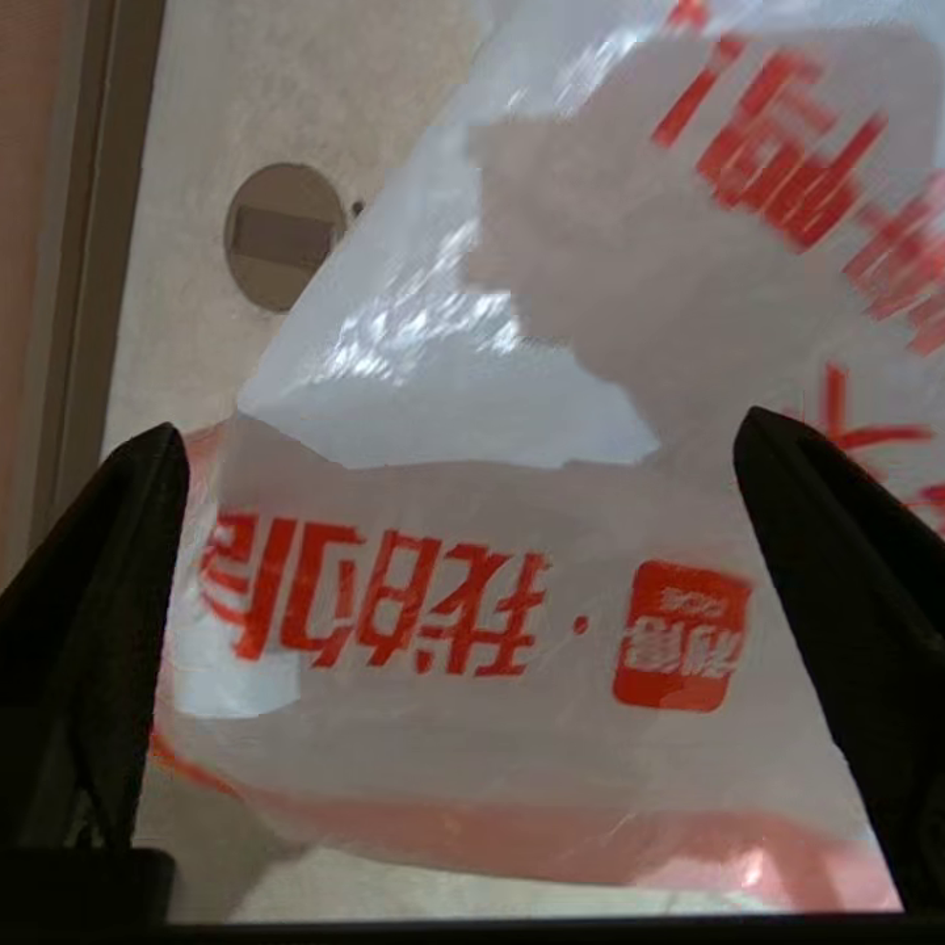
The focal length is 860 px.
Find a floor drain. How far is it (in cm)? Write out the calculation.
Location: (282, 236)
Opposite edges: (237, 286), (319, 171)
Apparent size = sqrt((319 - 237)**2 + (286 - 171)**2) = 141 px
Actual size ~ 5.9 cm
Distance = focal length * actual size / apparent size = 860 * 5.9 / 141 = 36.0 cm
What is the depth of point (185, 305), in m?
0.377
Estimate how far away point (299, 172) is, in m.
0.338
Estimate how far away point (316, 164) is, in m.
0.334
